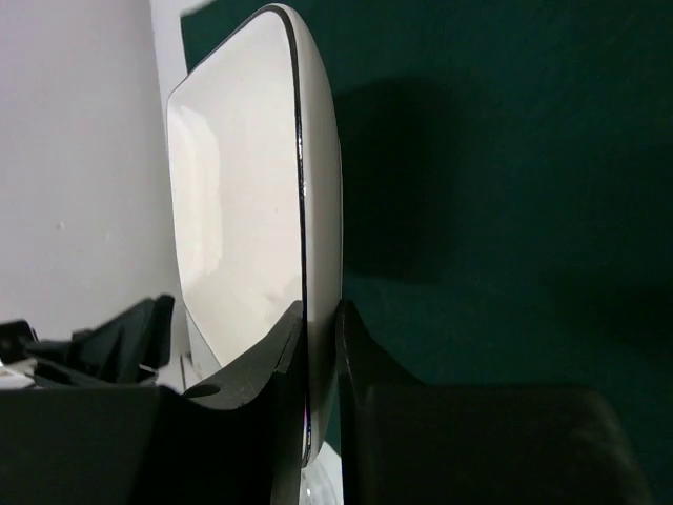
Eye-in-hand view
From the look of it, the placemat seen at (505, 158) is 6 inches from the camera.
Seen from the camera, the spot at (149, 368) lies at a depth of 16 inches.
The spot at (410, 145) has a depth from the camera of 8 inches.
